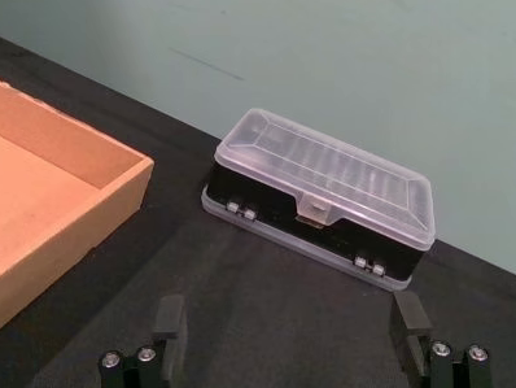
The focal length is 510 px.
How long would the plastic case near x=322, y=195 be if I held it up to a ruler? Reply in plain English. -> It measures roughly 6.1 in.
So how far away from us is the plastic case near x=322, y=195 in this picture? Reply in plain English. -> The plastic case near x=322, y=195 sits about 13.3 in away.
